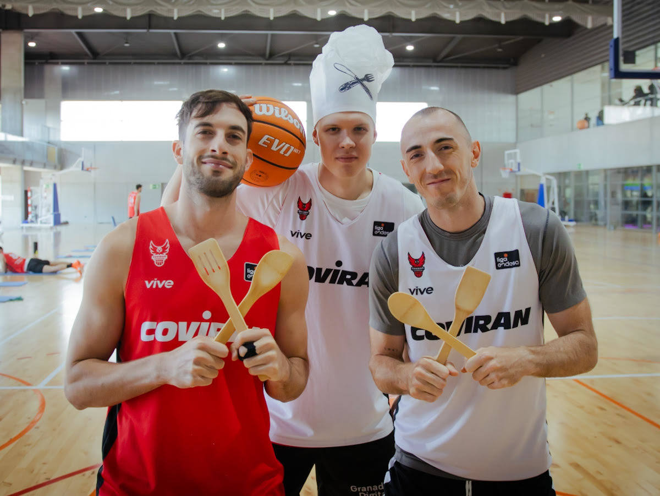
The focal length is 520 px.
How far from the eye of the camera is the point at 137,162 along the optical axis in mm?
25844

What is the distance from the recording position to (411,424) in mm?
1905

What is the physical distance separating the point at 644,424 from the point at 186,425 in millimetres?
3743

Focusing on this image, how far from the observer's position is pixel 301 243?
2418 mm

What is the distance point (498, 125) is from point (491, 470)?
27.7m

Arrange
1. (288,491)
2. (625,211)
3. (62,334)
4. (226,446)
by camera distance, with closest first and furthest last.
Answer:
1. (226,446)
2. (288,491)
3. (62,334)
4. (625,211)

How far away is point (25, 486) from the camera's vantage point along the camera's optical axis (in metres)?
3.05

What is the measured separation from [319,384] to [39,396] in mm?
3356

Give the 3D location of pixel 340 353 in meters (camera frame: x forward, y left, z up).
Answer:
(2.36, -0.05, -0.48)

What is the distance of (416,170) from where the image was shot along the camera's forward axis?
183cm

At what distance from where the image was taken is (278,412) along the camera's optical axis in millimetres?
2367

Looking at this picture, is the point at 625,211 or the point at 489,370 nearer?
the point at 489,370

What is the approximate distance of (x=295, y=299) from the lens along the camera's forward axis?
1.79m

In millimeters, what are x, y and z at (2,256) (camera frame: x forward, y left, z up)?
(11070, 6994, -188)

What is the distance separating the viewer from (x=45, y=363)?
5.43 metres

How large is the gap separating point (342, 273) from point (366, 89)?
92 cm

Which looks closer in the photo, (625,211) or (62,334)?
(62,334)

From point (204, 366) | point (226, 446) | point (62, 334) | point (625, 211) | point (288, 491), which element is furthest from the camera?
point (625, 211)

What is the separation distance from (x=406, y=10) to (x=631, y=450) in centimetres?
1464

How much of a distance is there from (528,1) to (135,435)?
58.9 feet

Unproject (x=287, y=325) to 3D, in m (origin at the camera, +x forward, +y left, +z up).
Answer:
(1.78, 0.15, -0.26)

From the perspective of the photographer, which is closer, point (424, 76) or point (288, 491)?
point (288, 491)

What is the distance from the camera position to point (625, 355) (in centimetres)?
564
